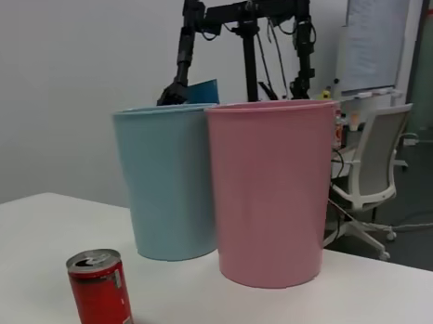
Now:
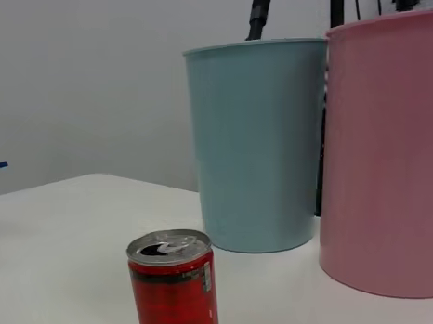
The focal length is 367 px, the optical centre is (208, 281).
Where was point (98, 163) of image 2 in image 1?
[47, 176]
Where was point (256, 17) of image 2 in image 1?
[182, 60]
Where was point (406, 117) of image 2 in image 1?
[252, 171]
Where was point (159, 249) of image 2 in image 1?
[87, 262]
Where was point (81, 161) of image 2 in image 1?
[30, 174]
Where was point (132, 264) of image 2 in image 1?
[70, 272]
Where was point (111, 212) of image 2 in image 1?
[60, 227]
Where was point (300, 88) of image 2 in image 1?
[196, 141]
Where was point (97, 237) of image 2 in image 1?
[47, 250]
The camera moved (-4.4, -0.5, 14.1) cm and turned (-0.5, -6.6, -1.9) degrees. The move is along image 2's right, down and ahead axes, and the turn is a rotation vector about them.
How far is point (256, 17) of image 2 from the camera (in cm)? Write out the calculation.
Match in image 1: (182, 60)
Lens distortion: too large to triangulate
Estimated depth ≈ 80.4 cm
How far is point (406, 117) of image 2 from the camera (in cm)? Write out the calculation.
Match in image 1: (252, 171)
Lens distortion: small
Without the rotation = (252, 171) rotated by (0.5, 6.6, 1.9) degrees = (300, 167)
Shift in x = 300 - 406 = -106 px
Pixels from centre = 300 - 208 = 92 px
Depth = (focal length * move right - pixels from centre * move ahead) / shift = (367 * (-4.4) - 92 * 14.1) / (-106) = (-1614.8 - 1297.2) / (-106) = -2912 / (-106) = 27.5 cm
